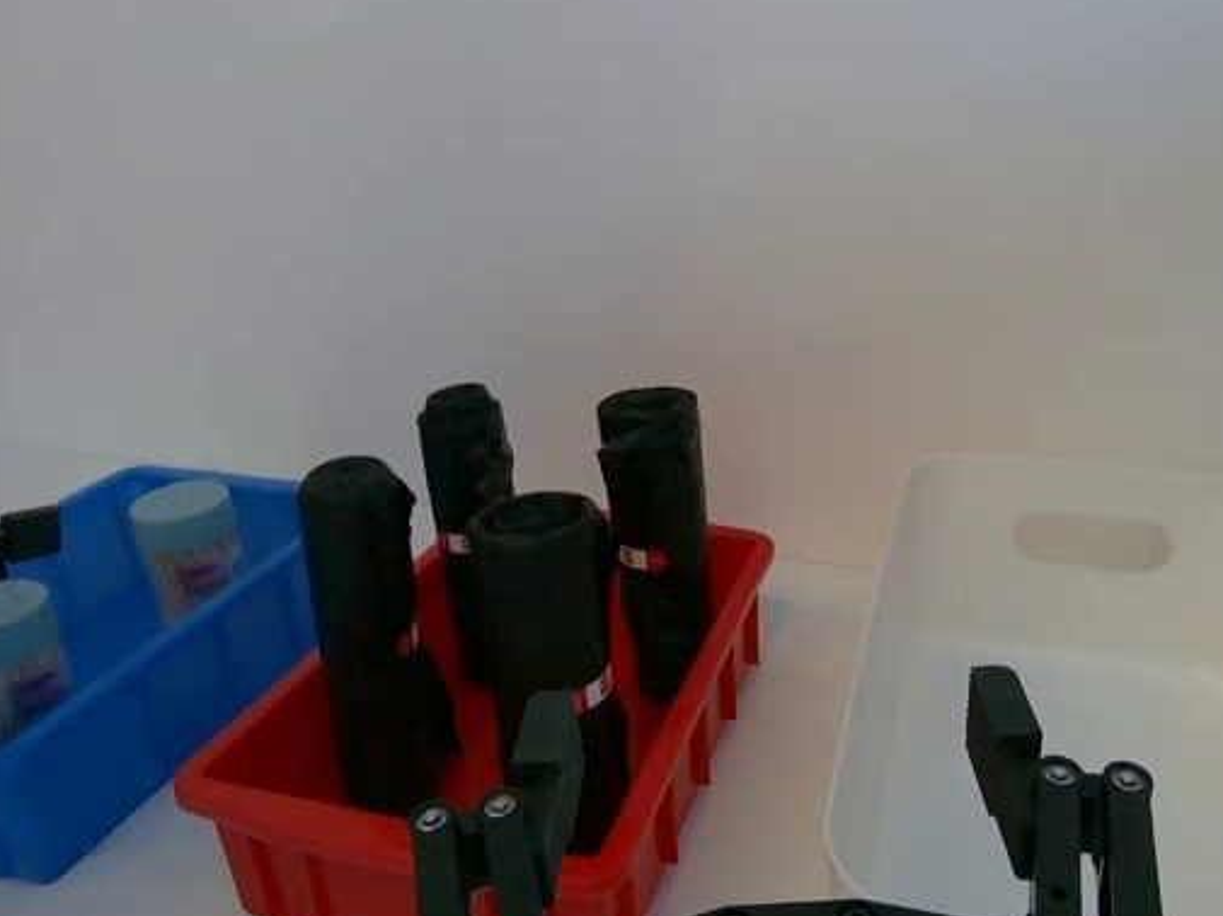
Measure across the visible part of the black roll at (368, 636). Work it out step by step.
Real size ≈ 3.6 cm
Edge pixels: (320, 646), (415, 628)
Size in pixels = sqrt((415 - 320)^2 + (646 - 628)^2) = 97 px
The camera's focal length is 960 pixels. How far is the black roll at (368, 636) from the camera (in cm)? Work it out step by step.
Depth = focal length * real size / size in pixels = 960 * 3.6 / 97 = 35.6 cm
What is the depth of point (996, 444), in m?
0.563
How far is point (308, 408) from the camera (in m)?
0.701
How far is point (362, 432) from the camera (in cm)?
69.6
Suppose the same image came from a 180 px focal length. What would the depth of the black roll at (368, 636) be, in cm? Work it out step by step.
Depth = focal length * real size / size in pixels = 180 * 3.6 / 97 = 6.7 cm
